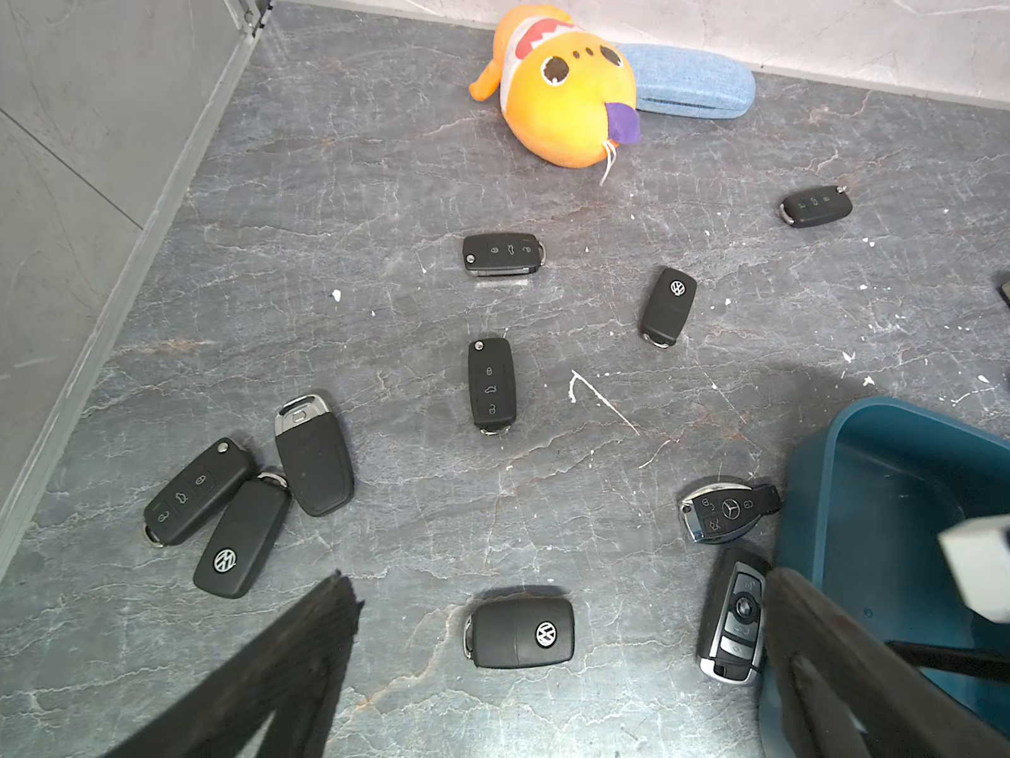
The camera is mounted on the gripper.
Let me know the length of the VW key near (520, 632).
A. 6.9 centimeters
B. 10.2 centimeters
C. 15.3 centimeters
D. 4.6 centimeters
A.
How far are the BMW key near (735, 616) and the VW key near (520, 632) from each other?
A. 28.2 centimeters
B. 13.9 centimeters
B.
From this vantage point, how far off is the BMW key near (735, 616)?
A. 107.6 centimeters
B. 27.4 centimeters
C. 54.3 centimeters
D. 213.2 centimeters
B.
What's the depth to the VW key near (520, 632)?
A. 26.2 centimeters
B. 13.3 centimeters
A.
